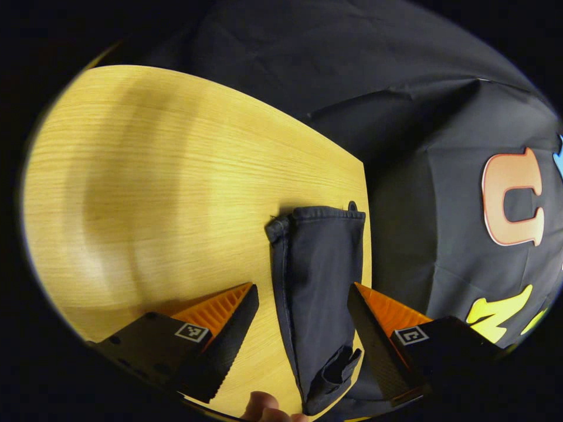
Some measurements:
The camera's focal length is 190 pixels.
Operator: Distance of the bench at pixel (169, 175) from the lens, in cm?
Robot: 10.9 centimeters.
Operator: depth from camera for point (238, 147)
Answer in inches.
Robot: 6.1 inches.
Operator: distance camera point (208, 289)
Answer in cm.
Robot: 12.2 centimeters.
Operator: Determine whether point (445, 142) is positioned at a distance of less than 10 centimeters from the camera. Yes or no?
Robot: No.
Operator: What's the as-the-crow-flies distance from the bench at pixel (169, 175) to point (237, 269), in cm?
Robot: 9.7 centimeters.
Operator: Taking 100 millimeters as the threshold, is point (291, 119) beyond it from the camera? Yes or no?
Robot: Yes.
